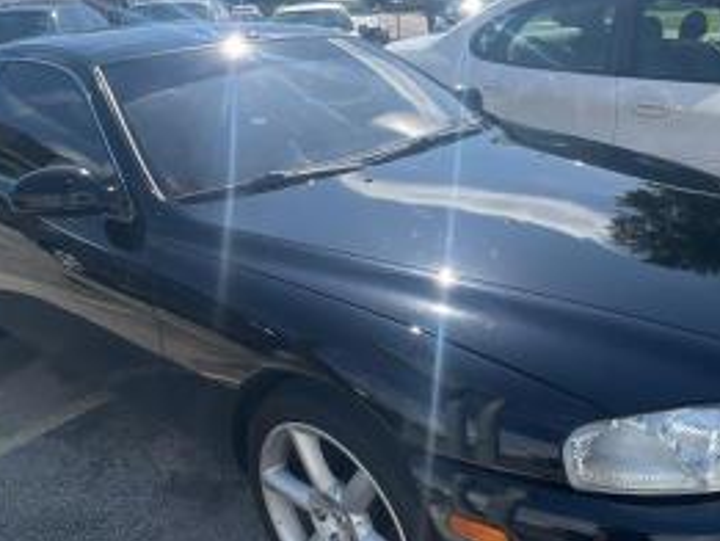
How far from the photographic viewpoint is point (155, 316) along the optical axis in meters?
2.48

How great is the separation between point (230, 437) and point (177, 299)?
1.36 ft

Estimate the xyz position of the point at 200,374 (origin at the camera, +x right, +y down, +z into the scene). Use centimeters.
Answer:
(-43, 29, 239)

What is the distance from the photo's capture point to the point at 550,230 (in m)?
2.26

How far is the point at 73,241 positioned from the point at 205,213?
1.89 ft

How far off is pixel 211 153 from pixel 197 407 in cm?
80

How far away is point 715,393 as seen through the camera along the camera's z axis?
1634 millimetres

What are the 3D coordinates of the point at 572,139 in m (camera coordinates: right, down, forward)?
(0.84, -0.51, 3.16)

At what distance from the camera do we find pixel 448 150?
2.93 meters

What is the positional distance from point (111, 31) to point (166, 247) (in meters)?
1.46

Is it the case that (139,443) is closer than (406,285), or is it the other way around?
(406,285)

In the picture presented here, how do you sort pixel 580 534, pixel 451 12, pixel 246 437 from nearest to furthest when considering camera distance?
1. pixel 580 534
2. pixel 246 437
3. pixel 451 12

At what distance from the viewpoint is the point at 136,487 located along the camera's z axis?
301 cm

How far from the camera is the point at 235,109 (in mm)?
2898

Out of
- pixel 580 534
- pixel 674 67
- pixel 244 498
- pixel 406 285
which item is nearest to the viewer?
pixel 580 534

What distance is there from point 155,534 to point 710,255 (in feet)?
6.29

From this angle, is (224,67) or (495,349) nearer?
(495,349)

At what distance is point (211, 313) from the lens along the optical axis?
7.51ft

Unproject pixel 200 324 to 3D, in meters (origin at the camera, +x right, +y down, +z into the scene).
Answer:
(-0.42, 0.15, 2.33)

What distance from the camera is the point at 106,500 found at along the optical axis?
116 inches

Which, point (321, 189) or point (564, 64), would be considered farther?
point (564, 64)

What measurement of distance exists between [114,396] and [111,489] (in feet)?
1.16

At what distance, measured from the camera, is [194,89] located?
2926 millimetres
